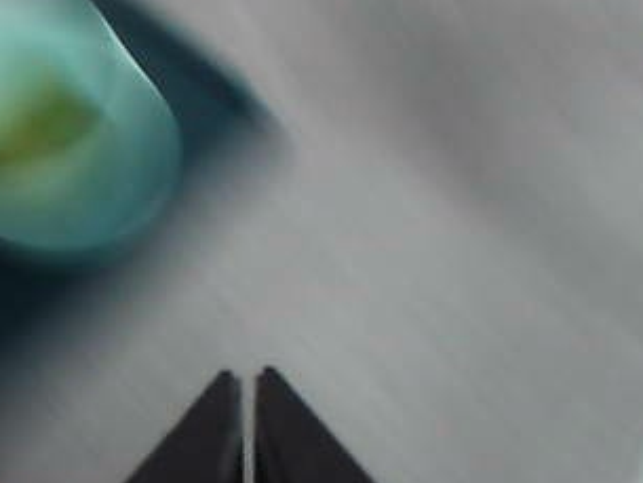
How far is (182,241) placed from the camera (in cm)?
46.5

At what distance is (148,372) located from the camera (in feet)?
1.410

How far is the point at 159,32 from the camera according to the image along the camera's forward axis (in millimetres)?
527

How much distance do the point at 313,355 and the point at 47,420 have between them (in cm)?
12.5

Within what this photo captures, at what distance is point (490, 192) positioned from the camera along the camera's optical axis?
0.536 metres

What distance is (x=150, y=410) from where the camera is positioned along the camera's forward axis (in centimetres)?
42.2

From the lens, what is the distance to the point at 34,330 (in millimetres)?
421

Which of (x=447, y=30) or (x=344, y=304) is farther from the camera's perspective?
(x=447, y=30)

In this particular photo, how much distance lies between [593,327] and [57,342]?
26.9cm

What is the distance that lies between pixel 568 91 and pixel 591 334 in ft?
0.545

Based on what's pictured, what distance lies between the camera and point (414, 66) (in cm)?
57.1

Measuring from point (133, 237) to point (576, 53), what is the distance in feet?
1.052

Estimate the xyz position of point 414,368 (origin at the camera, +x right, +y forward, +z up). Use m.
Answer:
(0.044, 0.468, -0.060)

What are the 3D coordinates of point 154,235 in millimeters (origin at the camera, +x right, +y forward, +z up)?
(-81, 461, 3)

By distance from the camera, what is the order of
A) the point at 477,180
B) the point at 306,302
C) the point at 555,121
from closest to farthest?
the point at 306,302, the point at 477,180, the point at 555,121

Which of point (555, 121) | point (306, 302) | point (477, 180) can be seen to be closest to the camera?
point (306, 302)

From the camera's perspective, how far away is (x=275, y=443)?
0.102 meters

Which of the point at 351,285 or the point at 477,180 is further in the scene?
the point at 477,180

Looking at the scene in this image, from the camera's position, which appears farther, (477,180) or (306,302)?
(477,180)

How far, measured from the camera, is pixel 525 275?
1.687ft

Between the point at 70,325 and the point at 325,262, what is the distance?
0.429 ft

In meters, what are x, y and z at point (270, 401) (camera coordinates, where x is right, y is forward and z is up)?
(-0.006, 0.113, -0.019)

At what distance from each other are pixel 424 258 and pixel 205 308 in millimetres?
121
